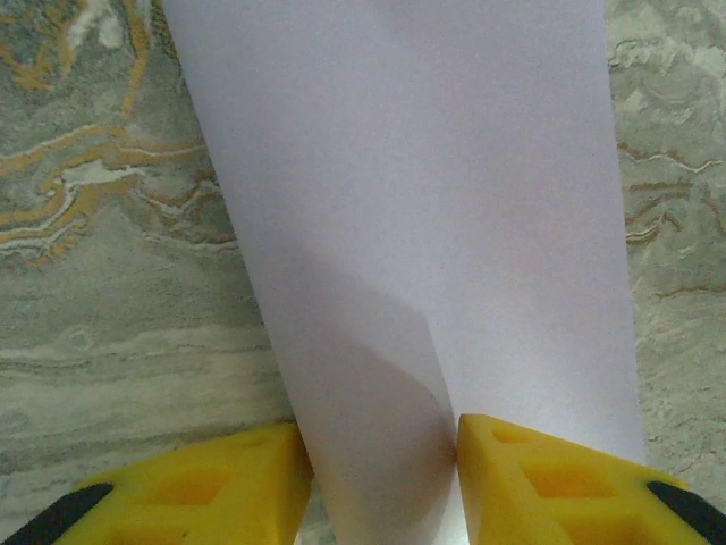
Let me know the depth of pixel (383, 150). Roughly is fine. The depth is 9 centimetres.
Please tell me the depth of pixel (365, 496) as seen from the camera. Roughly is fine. I'd say 9 centimetres.
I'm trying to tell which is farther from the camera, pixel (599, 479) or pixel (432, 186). It would be pixel (432, 186).
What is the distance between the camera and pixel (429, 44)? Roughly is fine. Its depth is about 9 centimetres.
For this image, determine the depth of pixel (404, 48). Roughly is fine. Its depth is about 8 centimetres.
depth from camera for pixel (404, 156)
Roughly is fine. It's 9 centimetres away.
